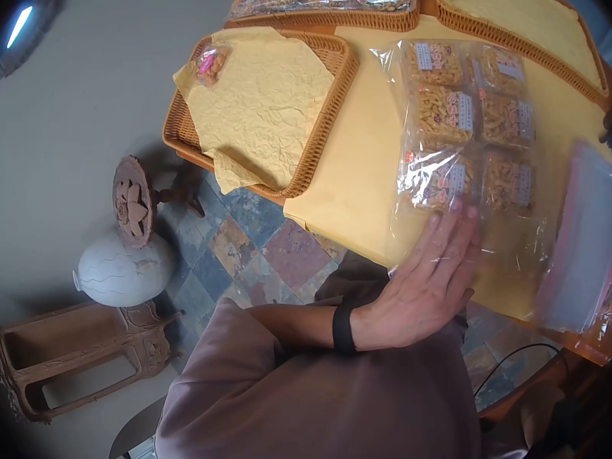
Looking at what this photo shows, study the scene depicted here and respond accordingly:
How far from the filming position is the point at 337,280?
1.577 feet

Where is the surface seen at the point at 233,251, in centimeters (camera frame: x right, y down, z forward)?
(-43.5, 13.4, 136.9)

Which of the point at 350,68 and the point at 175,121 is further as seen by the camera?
the point at 175,121

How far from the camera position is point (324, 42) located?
26.8cm

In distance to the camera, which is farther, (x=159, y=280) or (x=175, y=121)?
(x=159, y=280)

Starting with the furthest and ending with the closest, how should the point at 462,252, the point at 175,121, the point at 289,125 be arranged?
the point at 175,121, the point at 289,125, the point at 462,252

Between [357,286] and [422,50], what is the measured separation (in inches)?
16.02

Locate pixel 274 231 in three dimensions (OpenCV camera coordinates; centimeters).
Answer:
(-16.5, 1.1, 124.2)

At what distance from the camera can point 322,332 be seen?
0.28m

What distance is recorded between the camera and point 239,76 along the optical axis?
1.116 feet

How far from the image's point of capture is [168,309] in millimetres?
1614

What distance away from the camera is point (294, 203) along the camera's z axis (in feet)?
1.14

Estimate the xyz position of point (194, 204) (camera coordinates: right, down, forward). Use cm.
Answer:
(-73.7, -16.3, 142.4)

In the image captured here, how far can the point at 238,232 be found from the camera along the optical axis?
1.34 m

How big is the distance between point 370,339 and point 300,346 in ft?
0.32

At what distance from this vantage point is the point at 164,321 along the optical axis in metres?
1.46

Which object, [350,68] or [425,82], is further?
[350,68]

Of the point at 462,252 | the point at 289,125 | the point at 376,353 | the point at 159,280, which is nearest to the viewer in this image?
the point at 462,252

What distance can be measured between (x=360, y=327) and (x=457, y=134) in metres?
0.24

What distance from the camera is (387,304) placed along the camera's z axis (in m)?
0.23

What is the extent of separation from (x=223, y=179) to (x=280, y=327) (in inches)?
8.95

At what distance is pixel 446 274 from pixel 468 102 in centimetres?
18.4

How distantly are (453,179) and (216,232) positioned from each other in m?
1.40
